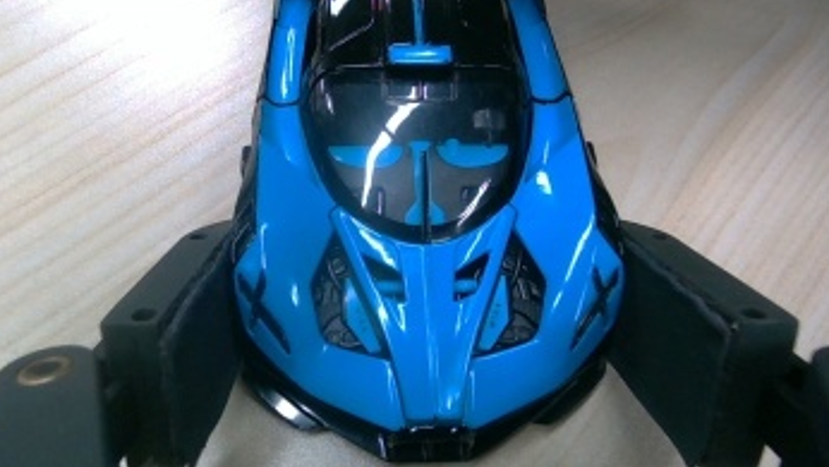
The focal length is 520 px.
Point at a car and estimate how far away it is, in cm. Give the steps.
Location: (425, 233)
Edges: (240, 197), (609, 197)
Span in pixels = 609 - 240 = 369 px
Actual span ≈ 6.0 cm
Distance from the camera = focal length * actual span / span in pixels = 520 * 6.0 / 369 = 8.5 cm
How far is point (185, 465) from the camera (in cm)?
6.7
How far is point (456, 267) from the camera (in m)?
0.078
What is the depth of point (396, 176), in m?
0.083
